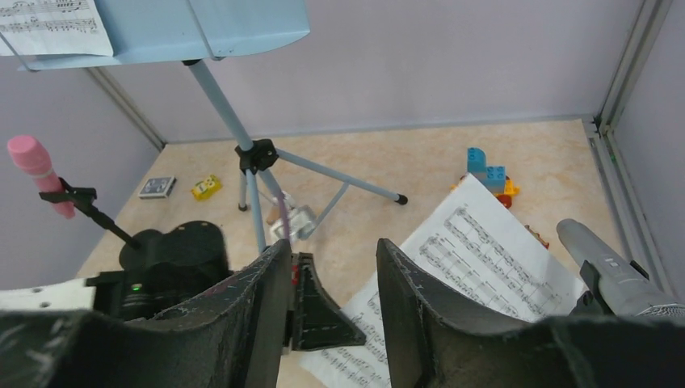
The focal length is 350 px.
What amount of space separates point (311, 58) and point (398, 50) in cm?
19.6

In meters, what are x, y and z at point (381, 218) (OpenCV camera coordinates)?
(0.077, 0.044, 0.697)

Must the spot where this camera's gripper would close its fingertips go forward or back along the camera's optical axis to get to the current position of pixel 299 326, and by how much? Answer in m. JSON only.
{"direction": "forward", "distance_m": 0.232}

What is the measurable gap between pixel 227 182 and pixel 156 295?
57.5 cm

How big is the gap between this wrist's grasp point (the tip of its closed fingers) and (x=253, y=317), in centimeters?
7.1

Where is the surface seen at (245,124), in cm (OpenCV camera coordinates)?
(-27.6, -20.2, 98.8)

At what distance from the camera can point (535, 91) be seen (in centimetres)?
73.4

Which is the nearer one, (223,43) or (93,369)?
(93,369)

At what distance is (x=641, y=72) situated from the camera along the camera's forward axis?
0.61 m

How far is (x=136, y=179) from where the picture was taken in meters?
1.04

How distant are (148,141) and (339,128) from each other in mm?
624

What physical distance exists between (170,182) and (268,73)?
0.39m

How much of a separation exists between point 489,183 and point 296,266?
15.87 inches

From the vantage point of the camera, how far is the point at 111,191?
965 millimetres

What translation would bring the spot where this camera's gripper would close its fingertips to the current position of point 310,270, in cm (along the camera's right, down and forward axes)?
(-3.1, 6.0, 23.2)

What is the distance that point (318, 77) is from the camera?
81.8cm

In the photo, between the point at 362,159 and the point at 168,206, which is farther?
the point at 168,206

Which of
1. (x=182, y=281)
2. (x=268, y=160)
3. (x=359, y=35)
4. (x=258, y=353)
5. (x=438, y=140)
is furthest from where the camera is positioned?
(x=438, y=140)

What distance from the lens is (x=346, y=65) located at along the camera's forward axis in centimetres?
78.0

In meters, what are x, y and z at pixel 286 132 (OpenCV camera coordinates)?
(-0.154, -0.173, 0.957)

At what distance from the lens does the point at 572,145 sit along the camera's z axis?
0.69 metres

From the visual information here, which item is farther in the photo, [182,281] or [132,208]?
[132,208]

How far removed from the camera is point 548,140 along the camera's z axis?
71.2 centimetres

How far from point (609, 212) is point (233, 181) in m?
0.79

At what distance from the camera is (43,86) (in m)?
0.80

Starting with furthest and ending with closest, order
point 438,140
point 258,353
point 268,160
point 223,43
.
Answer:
1. point 438,140
2. point 268,160
3. point 223,43
4. point 258,353

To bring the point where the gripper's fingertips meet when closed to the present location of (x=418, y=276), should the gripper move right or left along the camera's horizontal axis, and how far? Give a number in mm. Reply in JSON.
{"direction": "right", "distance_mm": 26}
